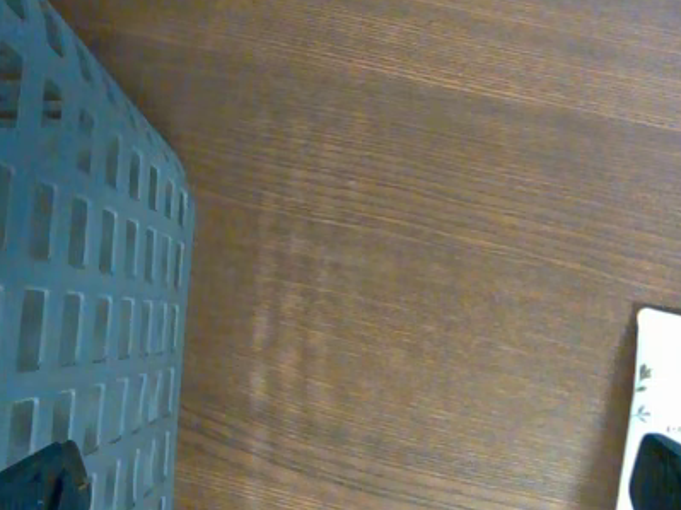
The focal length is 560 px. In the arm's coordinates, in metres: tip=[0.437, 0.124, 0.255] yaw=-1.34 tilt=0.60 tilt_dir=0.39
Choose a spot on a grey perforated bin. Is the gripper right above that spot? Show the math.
Grey perforated bin: at (4, 253)
Spot straight below the gripper: (407, 380)
Error right in the picture ≈ -0.114 m
Error up in the picture ≈ 0.047 m
Picture right, in the arm's axes = (cos(yaw), sin(yaw)) = (cos(-1.34), sin(-1.34)) = (0.229, -0.973)
Picture up, in the arm's axes = (-sin(yaw), cos(yaw)) = (0.973, 0.229)
Move = error right × picture right + error up × picture up = -0.114 × (0.229, -0.973) + 0.047 × (0.973, 0.229) = (0.020, 0.122) m
Goal = tip + move = (0.437, 0.124) + (0.020, 0.122) = (0.457, 0.246) m
Length of the move = √(0.020² + 0.122²) = 0.124 m
Lined up (within 0.02 m)? 0.124 ≥ 0.02, so no
